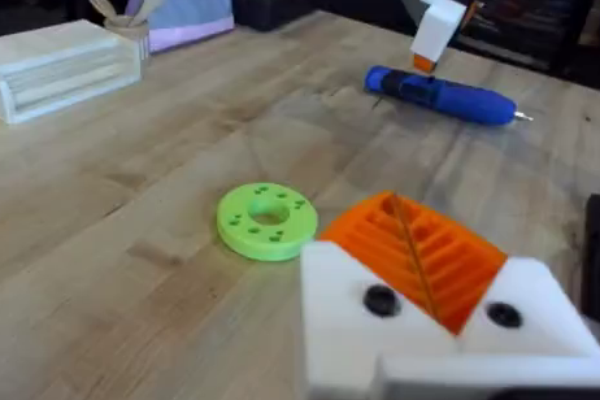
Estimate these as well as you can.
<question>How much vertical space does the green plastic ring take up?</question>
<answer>2.2 centimetres</answer>
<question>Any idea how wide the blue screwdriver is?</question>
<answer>4.5 centimetres</answer>
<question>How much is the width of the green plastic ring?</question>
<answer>8.7 centimetres</answer>
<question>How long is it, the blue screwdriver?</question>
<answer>24.9 centimetres</answer>
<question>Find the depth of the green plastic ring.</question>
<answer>43.4 centimetres</answer>
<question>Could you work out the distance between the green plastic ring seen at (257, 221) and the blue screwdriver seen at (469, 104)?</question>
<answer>38.5 centimetres</answer>
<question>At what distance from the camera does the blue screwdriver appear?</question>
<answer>65.1 centimetres</answer>
